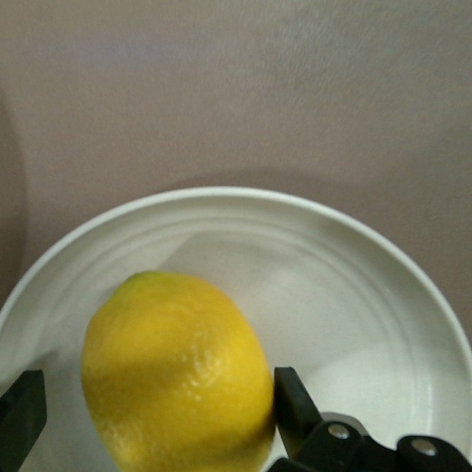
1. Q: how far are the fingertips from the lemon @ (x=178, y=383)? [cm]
4.7 centimetres
